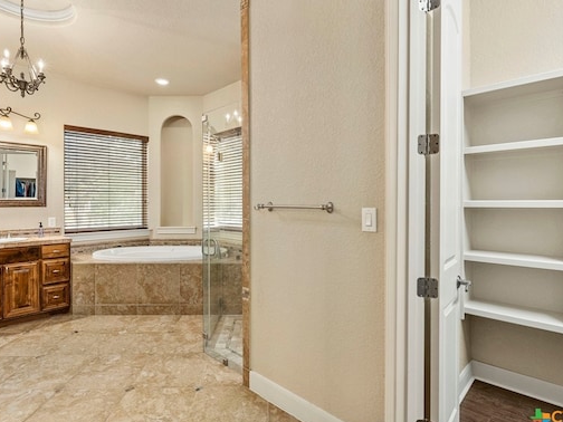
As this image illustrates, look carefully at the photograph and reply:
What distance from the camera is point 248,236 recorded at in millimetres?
2258

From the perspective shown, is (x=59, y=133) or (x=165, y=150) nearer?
(x=59, y=133)

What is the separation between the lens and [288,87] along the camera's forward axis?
6.55ft

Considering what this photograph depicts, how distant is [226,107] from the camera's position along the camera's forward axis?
273 cm

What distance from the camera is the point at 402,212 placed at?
1476mm

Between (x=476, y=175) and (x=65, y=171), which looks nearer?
(x=476, y=175)

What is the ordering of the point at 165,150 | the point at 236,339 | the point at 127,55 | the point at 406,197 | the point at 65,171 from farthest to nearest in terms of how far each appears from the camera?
the point at 165,150 > the point at 65,171 > the point at 127,55 > the point at 236,339 > the point at 406,197

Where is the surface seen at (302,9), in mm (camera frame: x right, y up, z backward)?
(115, 1147, -1915)

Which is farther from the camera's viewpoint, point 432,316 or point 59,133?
point 59,133

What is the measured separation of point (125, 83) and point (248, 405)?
13.6 feet

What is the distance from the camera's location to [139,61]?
3.77 meters

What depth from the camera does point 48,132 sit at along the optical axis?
4.06m

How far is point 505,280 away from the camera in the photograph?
2.36 m

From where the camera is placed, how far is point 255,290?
2232 mm

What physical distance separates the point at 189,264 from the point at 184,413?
1.93m

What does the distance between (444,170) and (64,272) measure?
13.0 feet

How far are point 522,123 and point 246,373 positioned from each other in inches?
96.4

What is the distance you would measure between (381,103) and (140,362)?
2.51 meters

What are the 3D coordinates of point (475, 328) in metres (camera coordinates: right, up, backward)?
(1.36, -0.83, -2.48)

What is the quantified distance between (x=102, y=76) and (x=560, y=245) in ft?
15.8

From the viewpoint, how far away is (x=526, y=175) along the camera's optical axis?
7.36ft

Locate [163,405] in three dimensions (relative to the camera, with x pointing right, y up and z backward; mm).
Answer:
(-713, -1173, -2062)

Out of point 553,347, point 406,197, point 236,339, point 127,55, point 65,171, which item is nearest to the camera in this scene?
point 406,197
